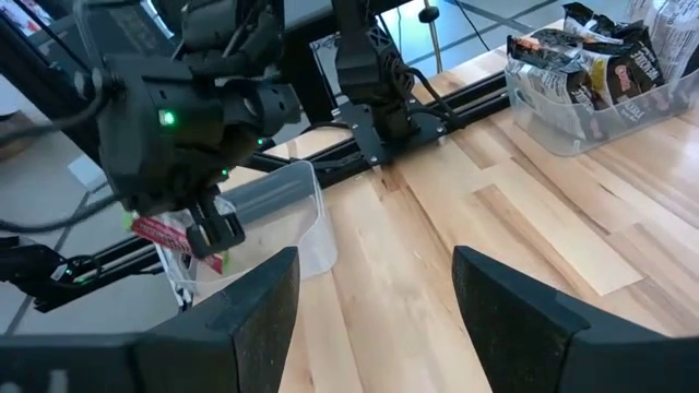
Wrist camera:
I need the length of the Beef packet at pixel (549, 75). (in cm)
16 cm
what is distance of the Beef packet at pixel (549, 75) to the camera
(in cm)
38 cm
